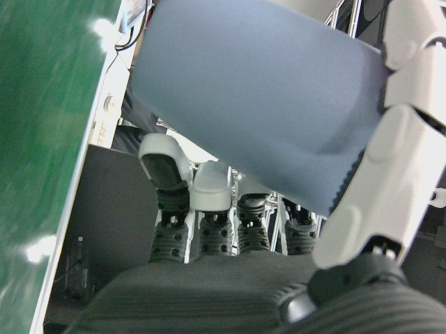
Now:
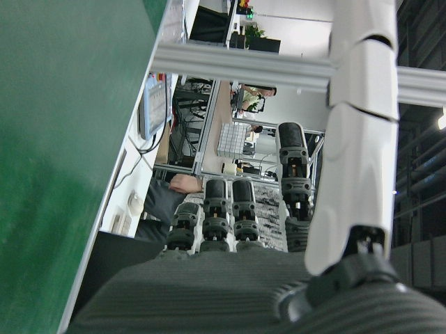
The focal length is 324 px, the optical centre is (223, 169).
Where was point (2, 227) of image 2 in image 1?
out of view
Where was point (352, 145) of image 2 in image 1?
moved
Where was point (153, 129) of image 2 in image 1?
[131, 20]
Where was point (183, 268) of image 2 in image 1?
on the gripper
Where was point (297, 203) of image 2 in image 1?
moved
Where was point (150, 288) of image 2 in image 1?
on the gripper
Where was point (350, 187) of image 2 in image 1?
moved
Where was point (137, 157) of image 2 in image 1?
[113, 54]
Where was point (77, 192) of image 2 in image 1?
[58, 102]
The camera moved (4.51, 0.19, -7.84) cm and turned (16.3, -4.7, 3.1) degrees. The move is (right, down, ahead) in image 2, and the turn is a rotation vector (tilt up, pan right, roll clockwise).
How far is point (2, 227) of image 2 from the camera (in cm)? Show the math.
Same point in image 1: out of view, so can't triangulate
Estimated depth ≈ 20.2 cm
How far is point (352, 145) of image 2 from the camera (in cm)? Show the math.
Same point in image 1: it moved, so can't triangulate
Estimated depth ≈ 8.9 cm
